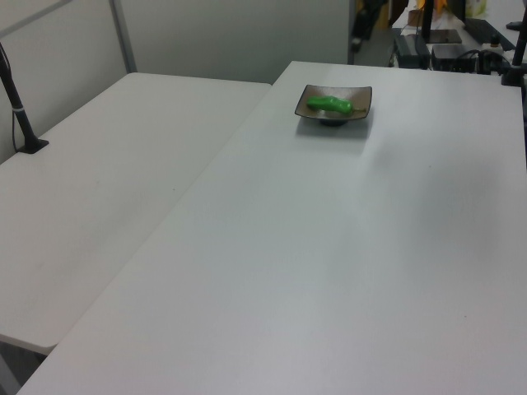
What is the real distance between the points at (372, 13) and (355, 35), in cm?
7.0
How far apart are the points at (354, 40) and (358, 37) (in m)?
0.027
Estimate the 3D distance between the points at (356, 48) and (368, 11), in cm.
9.0
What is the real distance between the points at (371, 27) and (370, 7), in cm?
10.9
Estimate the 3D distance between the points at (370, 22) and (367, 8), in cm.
3.4
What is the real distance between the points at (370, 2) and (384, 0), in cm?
3.3
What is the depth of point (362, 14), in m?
1.155
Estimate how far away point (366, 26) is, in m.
1.194
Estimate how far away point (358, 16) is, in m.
1.160
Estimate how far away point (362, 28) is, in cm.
116.9
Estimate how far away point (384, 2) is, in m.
1.166
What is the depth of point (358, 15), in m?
1.159
